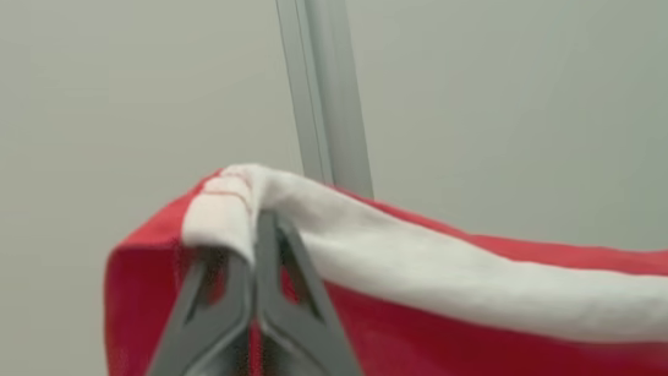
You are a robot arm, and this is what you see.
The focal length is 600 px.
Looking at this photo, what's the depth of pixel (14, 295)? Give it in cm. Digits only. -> 43.0
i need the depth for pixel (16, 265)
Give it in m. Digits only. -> 0.430
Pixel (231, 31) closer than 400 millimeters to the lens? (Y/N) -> N
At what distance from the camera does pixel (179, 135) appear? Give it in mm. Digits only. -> 495
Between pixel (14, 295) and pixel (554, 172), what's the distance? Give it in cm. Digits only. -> 51.7
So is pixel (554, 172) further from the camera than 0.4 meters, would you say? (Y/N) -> Y
